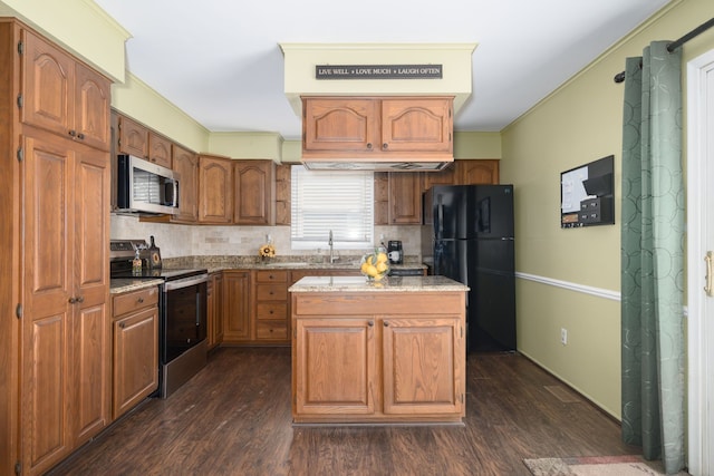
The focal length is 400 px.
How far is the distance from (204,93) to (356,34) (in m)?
1.63

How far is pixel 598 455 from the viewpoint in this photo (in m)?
2.22

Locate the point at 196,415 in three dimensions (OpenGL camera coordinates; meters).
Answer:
(-1.09, -1.21, -2.76)

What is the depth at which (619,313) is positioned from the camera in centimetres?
259

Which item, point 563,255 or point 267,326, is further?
point 267,326

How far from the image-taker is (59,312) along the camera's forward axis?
205 cm

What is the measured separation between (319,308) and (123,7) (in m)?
2.05

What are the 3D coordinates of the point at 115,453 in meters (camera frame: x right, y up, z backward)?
(-1.36, -1.21, -2.27)

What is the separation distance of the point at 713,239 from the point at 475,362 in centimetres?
234

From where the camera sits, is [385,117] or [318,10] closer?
[318,10]

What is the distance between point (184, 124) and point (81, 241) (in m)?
2.24

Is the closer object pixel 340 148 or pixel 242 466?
pixel 242 466

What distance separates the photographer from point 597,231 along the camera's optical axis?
2816 millimetres

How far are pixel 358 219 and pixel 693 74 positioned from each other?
356 centimetres

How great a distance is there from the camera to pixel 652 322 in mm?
2107

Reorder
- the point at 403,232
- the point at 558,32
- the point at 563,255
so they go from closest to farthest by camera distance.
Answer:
the point at 558,32 < the point at 563,255 < the point at 403,232

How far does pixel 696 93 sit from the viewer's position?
200cm

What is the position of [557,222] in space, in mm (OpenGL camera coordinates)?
(1680, 131, -3389)

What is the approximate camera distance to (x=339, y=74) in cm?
273

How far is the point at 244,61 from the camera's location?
2.93 m

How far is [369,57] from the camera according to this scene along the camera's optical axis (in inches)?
109

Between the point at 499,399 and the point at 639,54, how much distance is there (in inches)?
96.9

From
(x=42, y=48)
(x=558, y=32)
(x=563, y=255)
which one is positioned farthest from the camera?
(x=563, y=255)
